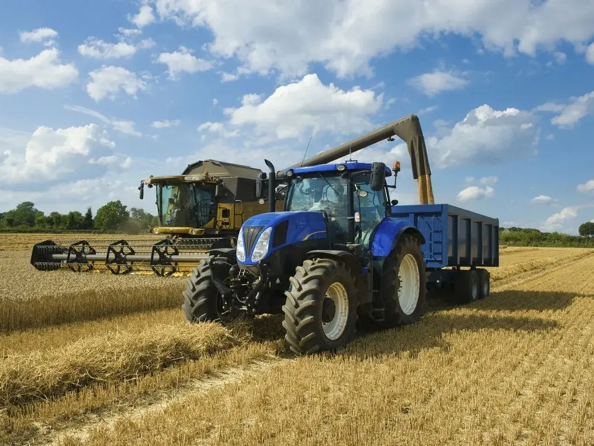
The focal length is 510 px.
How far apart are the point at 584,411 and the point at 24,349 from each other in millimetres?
6212

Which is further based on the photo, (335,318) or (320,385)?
(335,318)

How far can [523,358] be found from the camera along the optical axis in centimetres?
578

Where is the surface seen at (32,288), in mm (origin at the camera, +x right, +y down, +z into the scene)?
(-5200, 1277, 9878)

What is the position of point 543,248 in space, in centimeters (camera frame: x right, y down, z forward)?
(2229, 230, 4651)

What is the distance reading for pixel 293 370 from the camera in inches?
199

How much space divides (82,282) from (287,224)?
661 centimetres

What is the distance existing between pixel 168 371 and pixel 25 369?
1.32 metres

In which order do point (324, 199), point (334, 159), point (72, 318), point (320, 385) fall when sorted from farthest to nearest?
point (334, 159), point (72, 318), point (324, 199), point (320, 385)

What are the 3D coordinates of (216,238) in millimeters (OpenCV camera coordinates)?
(-1936, 382, 12165)

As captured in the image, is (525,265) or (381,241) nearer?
(381,241)

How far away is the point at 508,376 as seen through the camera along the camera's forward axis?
16.6 ft

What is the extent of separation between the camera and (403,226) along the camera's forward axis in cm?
742

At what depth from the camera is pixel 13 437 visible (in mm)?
3780

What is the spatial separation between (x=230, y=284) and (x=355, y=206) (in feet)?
6.51

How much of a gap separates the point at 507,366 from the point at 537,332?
2110mm

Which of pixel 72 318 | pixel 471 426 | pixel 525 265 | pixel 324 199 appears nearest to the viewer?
pixel 471 426

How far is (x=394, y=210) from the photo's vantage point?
1043 centimetres

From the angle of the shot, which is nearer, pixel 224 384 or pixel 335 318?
pixel 224 384

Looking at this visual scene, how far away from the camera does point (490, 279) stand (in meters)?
15.3

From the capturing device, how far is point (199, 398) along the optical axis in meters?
4.36

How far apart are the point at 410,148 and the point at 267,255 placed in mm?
5954

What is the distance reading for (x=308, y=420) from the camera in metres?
3.82
